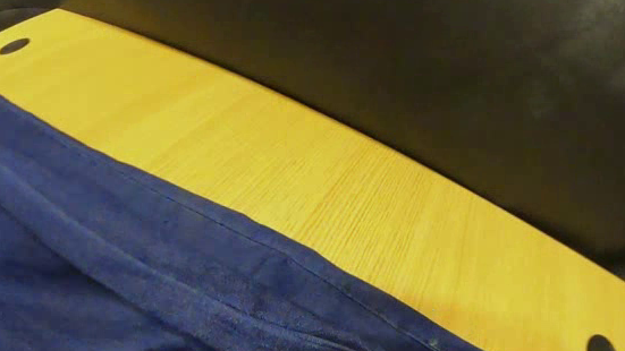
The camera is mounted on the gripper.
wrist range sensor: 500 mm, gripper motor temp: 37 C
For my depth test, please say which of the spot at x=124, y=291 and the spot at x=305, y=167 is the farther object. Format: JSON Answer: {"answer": "spot at x=305, y=167"}
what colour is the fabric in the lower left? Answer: Dark blue
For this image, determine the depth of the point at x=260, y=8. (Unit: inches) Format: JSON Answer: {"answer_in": 12.4}
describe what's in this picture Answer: Blue cloth lies along the edge of a yellowish wood-grain board with a dark spot near each end, with a dark, smooth surface behind it.
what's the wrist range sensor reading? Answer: The wrist range sensor reads 500 mm.
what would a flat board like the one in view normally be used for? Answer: Supporting or resting things on
